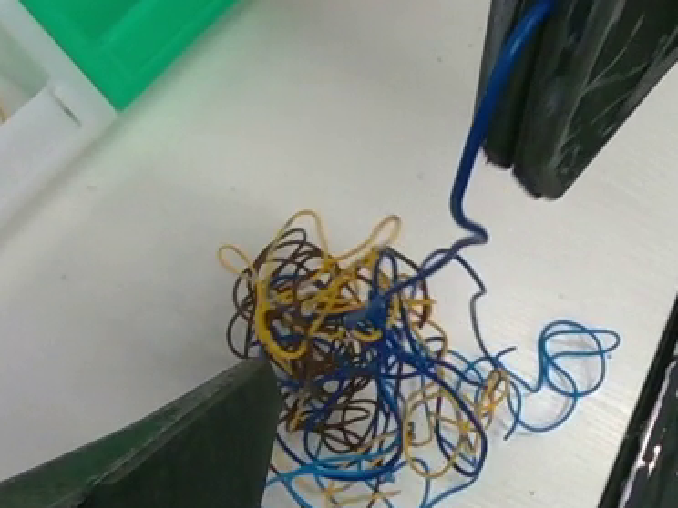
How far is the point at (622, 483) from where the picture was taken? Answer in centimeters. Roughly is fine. Approximately 37 centimeters
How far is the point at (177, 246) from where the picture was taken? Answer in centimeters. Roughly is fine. Approximately 39 centimeters
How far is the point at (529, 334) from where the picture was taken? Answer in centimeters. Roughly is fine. Approximately 39 centimeters
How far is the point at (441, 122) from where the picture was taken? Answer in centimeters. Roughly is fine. Approximately 42 centimeters
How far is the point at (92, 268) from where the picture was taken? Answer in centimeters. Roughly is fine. Approximately 38 centimeters
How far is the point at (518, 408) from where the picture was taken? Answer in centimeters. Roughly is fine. Approximately 37 centimeters
